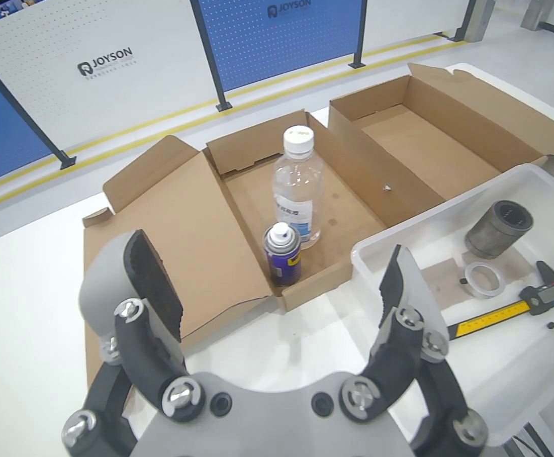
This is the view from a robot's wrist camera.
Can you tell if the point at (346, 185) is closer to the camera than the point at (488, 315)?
no

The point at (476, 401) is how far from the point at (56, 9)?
253.4 centimetres

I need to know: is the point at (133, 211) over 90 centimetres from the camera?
no

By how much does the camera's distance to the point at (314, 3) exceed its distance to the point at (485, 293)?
166.5 centimetres

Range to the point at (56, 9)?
136.3 centimetres

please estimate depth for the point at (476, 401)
24.6 centimetres

